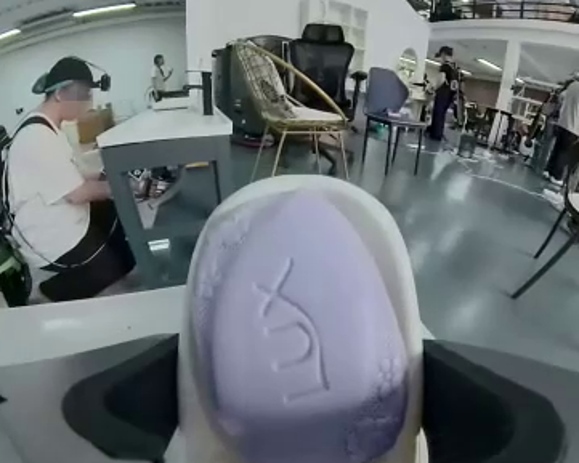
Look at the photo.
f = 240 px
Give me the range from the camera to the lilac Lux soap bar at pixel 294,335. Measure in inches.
I'd estimate 2.3 in.
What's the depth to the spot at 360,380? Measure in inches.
It's roughly 2.2 in from the lens.
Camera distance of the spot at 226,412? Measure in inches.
The spot at 226,412 sits about 2.3 in away.
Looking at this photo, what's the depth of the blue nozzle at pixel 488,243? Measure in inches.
I can't tell, because I don't see any blue nozzle.
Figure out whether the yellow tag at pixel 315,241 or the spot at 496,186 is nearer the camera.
I'd need a view that shows the yellow tag, and this one doesn't.
